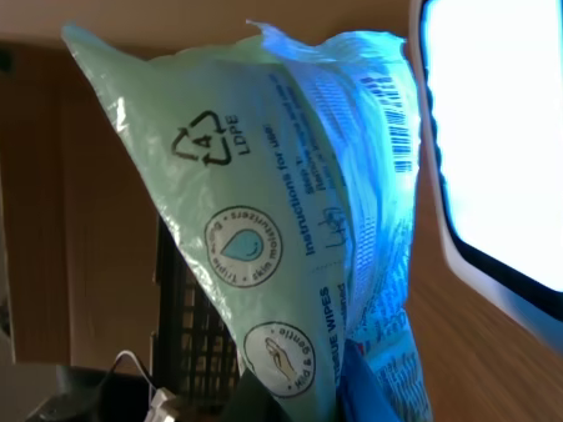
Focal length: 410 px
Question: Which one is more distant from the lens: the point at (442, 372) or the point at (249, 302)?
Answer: point at (442, 372)

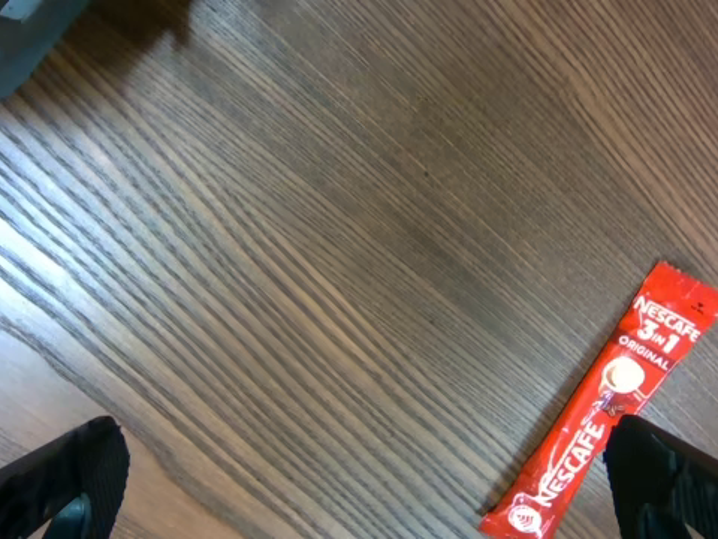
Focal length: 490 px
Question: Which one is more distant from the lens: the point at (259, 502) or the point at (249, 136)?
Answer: point at (259, 502)

